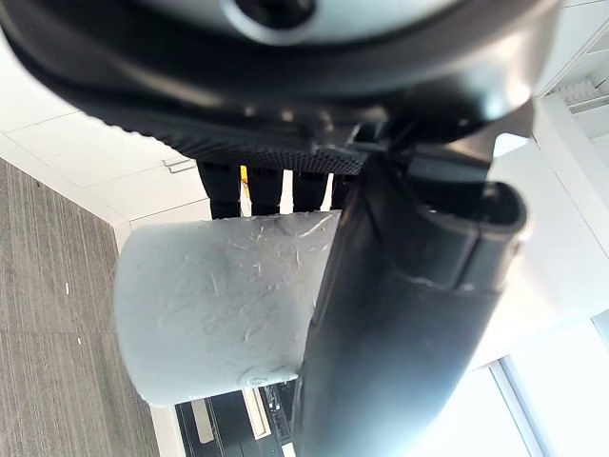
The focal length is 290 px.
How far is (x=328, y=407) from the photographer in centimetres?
7.1

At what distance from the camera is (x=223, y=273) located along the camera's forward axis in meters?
0.099

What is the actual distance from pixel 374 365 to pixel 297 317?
0.039 m

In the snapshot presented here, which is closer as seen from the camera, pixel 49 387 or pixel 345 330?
pixel 345 330

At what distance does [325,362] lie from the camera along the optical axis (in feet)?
0.222

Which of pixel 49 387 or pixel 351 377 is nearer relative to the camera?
pixel 351 377

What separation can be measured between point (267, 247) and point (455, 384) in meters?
0.068

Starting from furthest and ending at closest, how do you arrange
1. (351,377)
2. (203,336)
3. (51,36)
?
(203,336)
(351,377)
(51,36)

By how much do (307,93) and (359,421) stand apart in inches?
2.79

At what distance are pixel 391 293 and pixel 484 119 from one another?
0.035 m

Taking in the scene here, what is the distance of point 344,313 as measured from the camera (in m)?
0.062

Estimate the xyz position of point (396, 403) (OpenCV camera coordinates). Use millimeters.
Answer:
(18, 36, 65)

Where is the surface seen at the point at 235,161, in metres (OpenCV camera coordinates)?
(-0.026, -0.025, 0.093)

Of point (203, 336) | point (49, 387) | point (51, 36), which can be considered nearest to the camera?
point (51, 36)

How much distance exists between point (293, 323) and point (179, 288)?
0.040 m

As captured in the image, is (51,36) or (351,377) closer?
(51,36)

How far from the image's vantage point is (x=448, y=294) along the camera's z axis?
53mm

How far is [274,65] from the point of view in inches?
1.78

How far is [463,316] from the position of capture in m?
0.055

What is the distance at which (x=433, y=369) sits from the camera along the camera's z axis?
6.1cm

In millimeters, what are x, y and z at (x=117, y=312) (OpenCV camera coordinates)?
(-63, 23, 92)

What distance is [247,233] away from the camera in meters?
0.104

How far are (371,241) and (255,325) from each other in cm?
5.8
